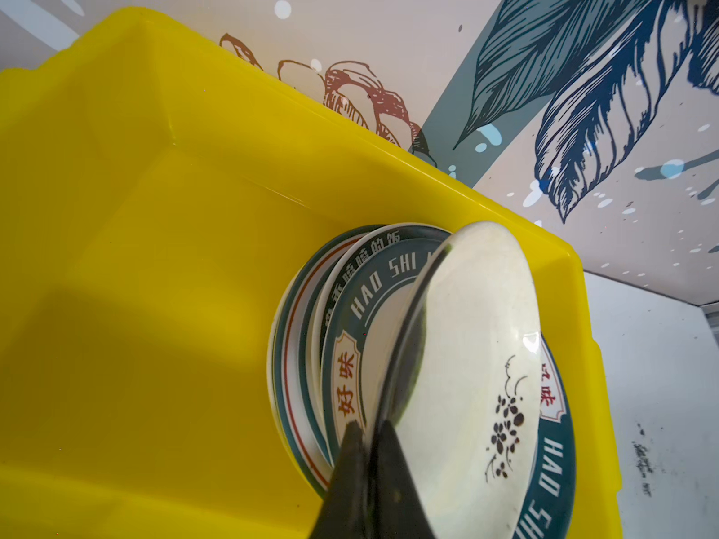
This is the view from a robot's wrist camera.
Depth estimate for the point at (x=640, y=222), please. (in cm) Somewhere near 36.0 cm.
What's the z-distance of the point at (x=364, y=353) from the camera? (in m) It's roughly 0.167 m from the lens.
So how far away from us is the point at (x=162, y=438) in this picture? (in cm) 18.6 cm or so.
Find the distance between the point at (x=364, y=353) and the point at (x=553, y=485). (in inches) Around 5.5 in.
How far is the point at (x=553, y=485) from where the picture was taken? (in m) I'd say 0.183 m.
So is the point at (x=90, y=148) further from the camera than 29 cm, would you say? no
